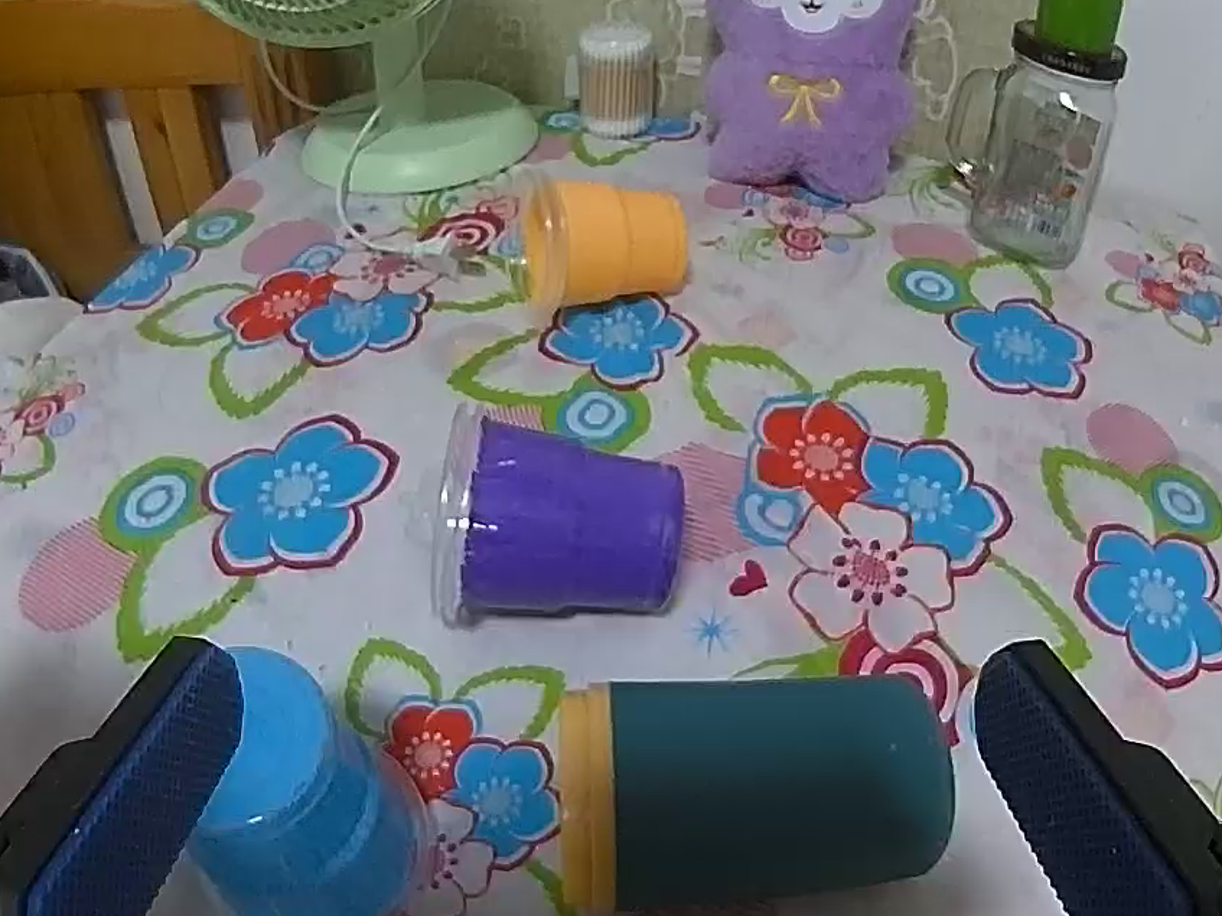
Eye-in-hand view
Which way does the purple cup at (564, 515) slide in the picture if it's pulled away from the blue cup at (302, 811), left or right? right
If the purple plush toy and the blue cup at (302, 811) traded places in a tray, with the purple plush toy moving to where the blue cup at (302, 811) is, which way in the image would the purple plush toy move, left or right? left
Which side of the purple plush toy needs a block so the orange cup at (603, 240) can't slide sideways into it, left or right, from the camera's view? left
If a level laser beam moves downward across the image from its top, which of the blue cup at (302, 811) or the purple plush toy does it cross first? the purple plush toy
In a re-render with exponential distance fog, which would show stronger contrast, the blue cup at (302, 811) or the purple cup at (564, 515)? the blue cup
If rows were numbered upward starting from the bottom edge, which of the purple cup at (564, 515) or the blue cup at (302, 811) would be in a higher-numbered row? the purple cup
